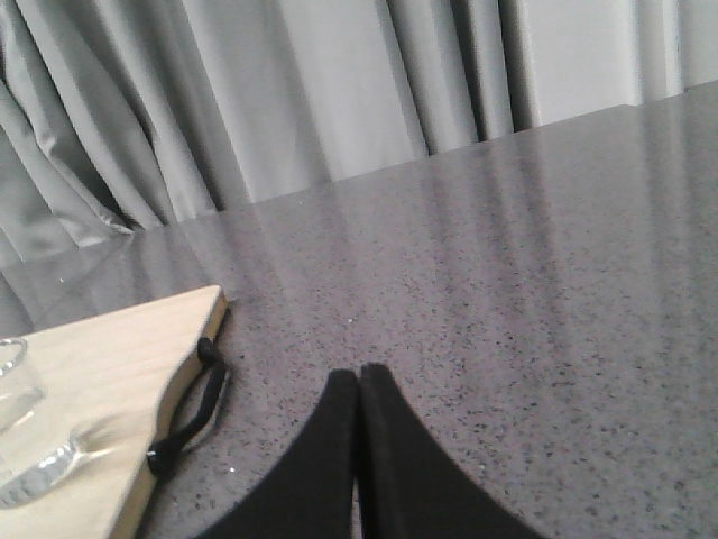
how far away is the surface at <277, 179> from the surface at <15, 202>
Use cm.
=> 35.1
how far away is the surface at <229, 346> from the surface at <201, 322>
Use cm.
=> 2.5
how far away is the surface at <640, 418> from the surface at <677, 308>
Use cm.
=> 8.5
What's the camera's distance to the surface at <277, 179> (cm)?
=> 73.6
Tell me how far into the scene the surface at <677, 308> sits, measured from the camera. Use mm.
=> 280
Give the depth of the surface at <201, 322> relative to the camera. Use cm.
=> 37.6
